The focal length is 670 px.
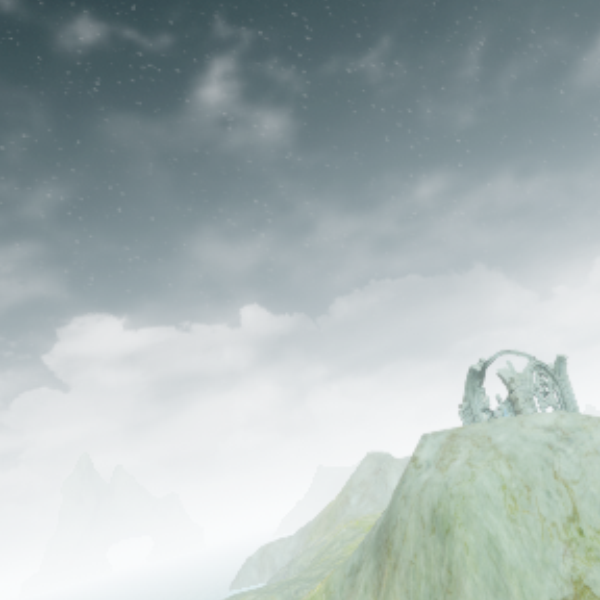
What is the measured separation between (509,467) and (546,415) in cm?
396

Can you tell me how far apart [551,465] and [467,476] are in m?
3.26

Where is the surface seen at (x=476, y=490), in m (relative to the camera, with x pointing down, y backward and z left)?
(7.68, -25.53, -6.96)

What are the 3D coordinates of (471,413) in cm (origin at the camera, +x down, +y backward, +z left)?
(1038, -5743, -1516)

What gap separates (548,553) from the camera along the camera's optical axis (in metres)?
23.6

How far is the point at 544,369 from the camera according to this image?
181 feet

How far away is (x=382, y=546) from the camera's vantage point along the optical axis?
2926cm

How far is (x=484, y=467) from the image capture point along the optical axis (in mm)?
26290

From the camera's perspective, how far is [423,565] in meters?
25.9

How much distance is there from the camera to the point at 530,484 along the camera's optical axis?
83.1ft

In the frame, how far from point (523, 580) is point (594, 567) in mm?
2470

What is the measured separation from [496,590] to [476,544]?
1.74 meters

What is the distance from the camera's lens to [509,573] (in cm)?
2339

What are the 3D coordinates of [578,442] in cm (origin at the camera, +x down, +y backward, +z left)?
(593, -2614, -1123)

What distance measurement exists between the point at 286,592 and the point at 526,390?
24.7m

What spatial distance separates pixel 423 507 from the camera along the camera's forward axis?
26.9m

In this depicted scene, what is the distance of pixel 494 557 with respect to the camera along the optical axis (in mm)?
23829
